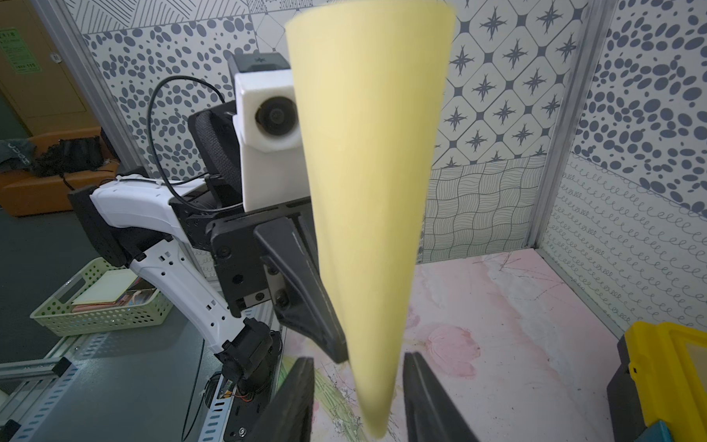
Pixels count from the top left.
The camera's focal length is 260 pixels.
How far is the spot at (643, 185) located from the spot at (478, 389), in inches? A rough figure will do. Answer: That's roughly 19 in.
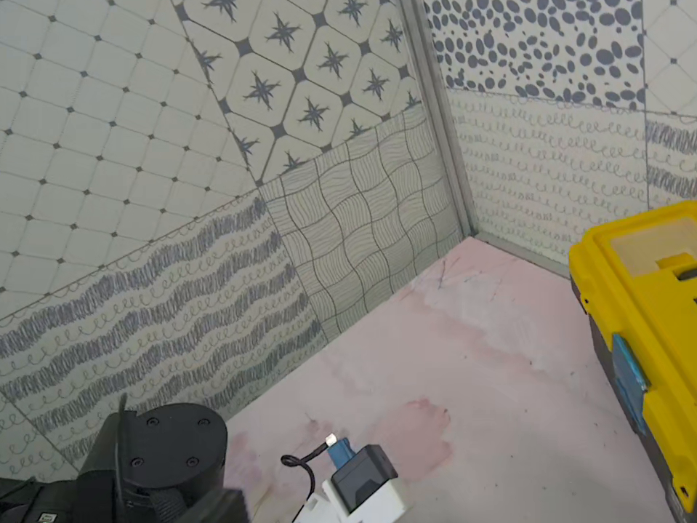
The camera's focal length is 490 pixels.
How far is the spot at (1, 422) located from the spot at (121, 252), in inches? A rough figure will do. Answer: That's roughly 9 in.
